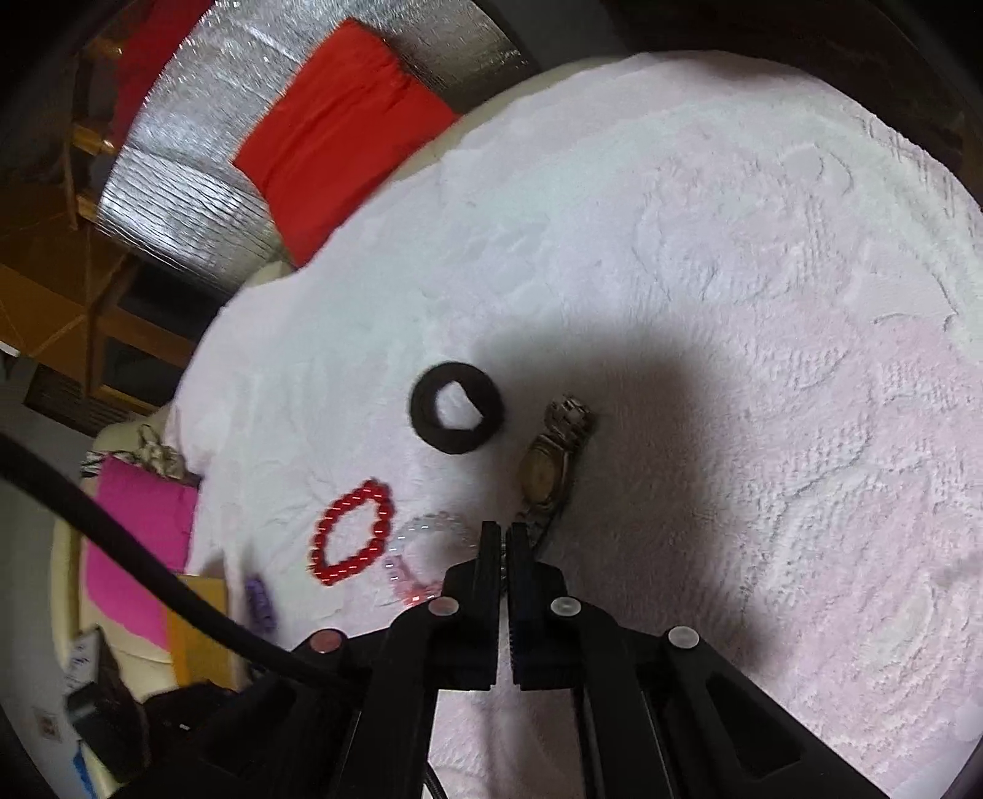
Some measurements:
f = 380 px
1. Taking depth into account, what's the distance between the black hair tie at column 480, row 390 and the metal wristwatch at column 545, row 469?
50 millimetres
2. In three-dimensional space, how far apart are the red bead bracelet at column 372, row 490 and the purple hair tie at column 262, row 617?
185 millimetres
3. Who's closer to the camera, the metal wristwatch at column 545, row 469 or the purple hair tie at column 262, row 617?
The metal wristwatch
